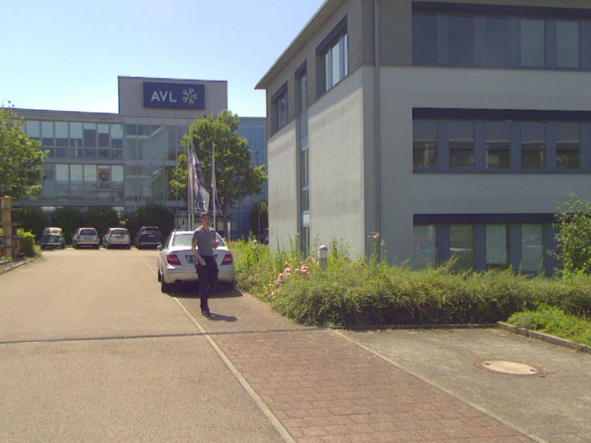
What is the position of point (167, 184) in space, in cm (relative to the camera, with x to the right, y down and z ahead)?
(-1204, -333, 5081)

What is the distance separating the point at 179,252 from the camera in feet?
40.4

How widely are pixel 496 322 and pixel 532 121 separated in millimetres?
11886

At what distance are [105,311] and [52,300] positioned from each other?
2029 millimetres

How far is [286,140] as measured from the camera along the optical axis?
2653 cm

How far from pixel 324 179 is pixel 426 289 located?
1222 centimetres

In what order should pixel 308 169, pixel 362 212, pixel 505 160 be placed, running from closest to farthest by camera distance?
pixel 362 212
pixel 505 160
pixel 308 169

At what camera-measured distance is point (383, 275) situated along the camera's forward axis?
9.43m

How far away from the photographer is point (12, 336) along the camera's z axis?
728 cm

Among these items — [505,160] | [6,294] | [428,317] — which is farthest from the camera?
[505,160]

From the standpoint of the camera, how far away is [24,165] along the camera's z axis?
36.0 metres

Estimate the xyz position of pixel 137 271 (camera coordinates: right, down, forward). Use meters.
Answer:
(-5.45, 1.66, 18.40)

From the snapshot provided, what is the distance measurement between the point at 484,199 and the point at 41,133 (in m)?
39.1

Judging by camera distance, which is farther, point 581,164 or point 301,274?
point 581,164

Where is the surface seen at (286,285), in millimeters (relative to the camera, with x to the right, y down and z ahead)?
(-193, 1135, 10235)

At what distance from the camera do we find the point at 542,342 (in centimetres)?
807

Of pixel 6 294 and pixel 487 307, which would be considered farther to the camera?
pixel 6 294

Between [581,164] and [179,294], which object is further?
[581,164]

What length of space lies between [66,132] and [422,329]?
44.4 m

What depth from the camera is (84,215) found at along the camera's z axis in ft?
142

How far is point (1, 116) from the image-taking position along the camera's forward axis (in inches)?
1468

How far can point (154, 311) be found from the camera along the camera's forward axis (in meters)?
9.65

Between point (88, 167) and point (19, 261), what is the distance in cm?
2555
